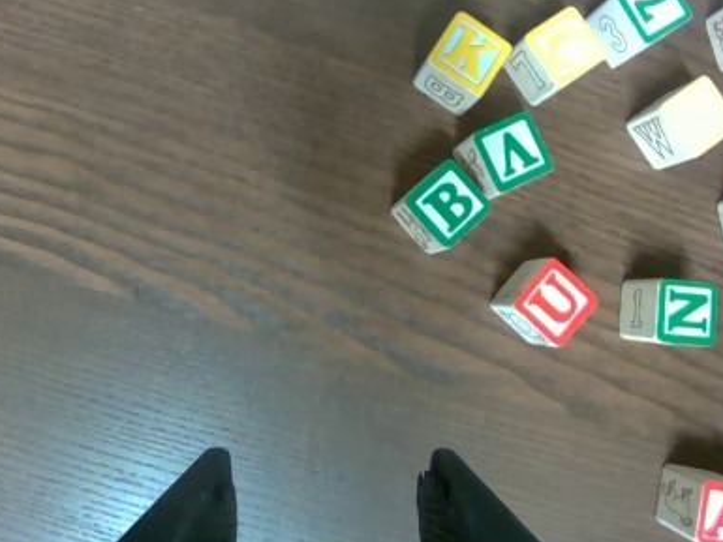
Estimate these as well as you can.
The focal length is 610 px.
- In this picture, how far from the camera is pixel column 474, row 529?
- 6.9 cm
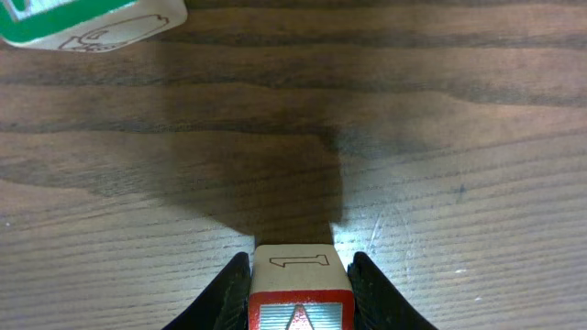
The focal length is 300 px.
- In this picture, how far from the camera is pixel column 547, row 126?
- 10.1 cm
